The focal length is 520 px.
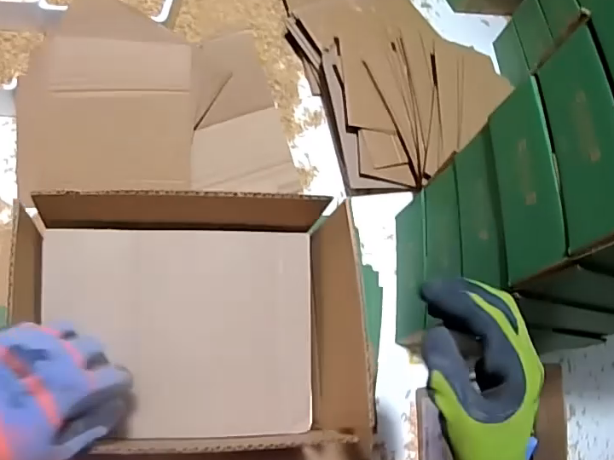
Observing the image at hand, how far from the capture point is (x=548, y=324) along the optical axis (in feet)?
1.850

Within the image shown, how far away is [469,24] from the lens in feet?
3.331

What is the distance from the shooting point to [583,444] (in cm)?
73.8

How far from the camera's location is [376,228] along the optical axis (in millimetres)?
774

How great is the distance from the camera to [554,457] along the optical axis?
1.931 ft

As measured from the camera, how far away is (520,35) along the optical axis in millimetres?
912

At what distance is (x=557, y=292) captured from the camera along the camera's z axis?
1.477 ft

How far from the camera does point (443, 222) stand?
63.5 cm
